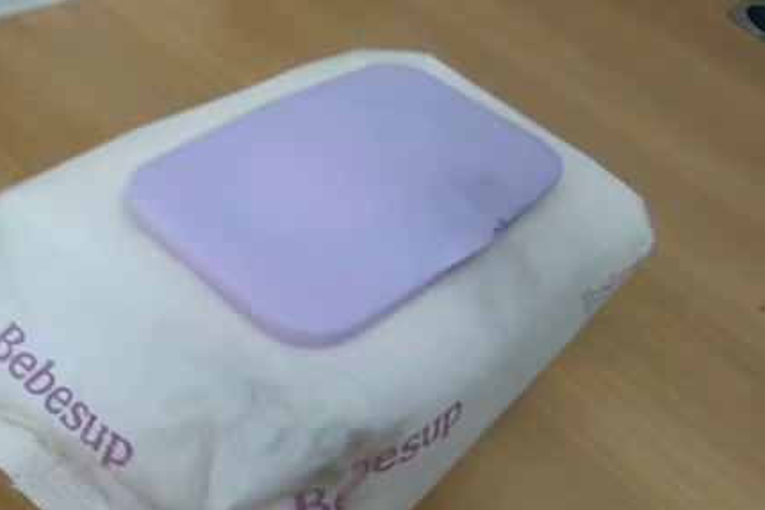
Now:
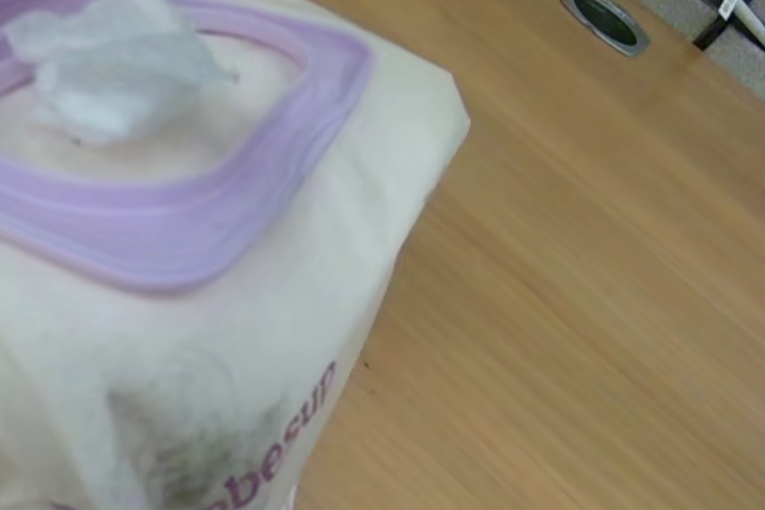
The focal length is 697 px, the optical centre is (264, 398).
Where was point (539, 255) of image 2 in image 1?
[681, 276]
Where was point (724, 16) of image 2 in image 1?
out of view
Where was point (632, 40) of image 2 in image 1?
out of view
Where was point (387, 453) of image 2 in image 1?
[502, 458]
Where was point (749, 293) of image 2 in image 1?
out of view
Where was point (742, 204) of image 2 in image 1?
out of view
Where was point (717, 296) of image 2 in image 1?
out of view
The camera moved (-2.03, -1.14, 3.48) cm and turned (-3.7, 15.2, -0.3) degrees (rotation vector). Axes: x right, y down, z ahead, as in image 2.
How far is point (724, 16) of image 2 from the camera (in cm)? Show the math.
Same point in image 1: out of view, so can't triangulate
Estimated depth ≈ 57.0 cm
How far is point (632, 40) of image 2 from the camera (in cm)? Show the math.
Same point in image 1: out of view, so can't triangulate
Estimated depth ≈ 49.4 cm
